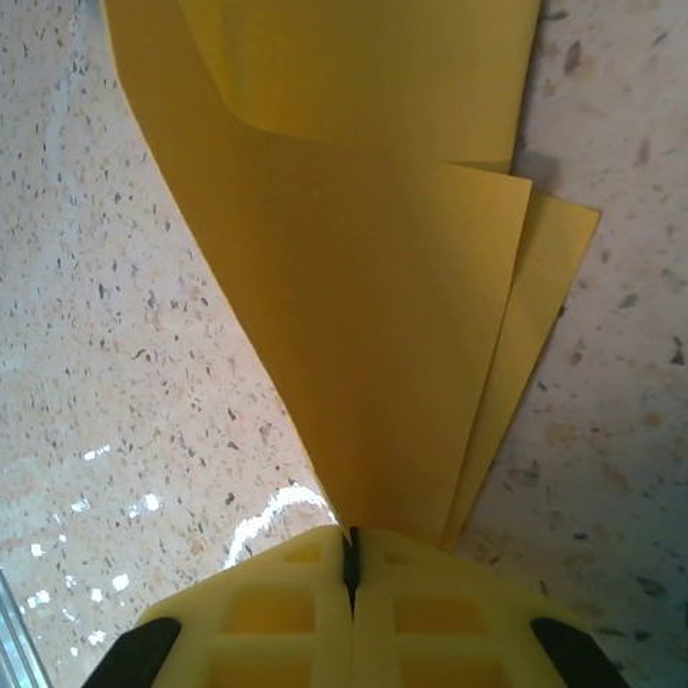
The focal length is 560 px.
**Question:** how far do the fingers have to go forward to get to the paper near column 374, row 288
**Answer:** about 1.8 cm

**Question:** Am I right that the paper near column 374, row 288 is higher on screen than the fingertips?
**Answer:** yes

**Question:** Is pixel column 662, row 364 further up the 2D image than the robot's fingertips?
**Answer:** yes

